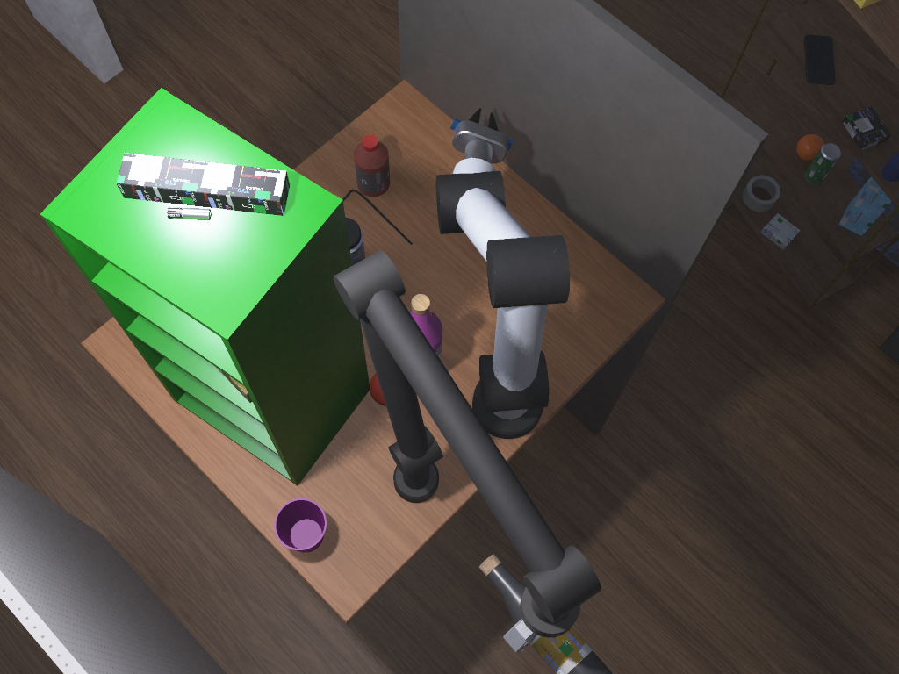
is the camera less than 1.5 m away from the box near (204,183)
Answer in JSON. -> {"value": true}
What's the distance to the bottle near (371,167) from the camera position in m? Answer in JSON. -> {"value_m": 1.9}
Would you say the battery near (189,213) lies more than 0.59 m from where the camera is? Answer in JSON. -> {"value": true}
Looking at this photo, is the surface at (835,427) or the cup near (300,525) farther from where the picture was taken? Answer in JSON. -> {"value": "surface at (835,427)"}
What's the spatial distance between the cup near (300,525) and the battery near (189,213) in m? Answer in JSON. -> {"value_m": 0.8}
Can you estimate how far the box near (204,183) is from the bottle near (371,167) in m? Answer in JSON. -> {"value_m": 0.8}
